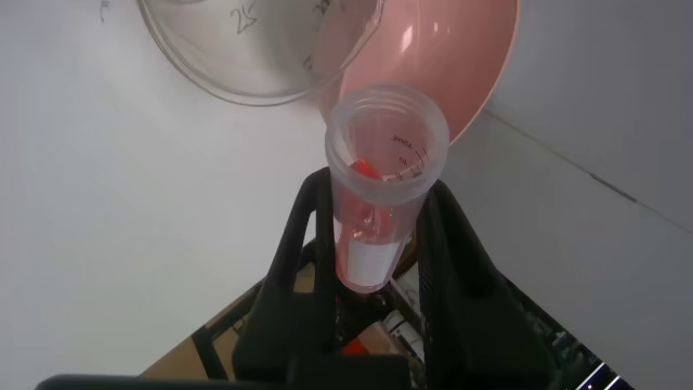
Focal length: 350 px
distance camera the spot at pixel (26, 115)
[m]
approximately 0.17 meters
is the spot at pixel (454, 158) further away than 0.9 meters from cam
no
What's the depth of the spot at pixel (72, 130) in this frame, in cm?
approximately 18 centimeters
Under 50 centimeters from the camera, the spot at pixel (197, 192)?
yes
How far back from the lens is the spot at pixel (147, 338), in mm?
approximately 328 millimeters
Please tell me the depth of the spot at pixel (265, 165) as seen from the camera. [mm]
approximately 280 millimeters
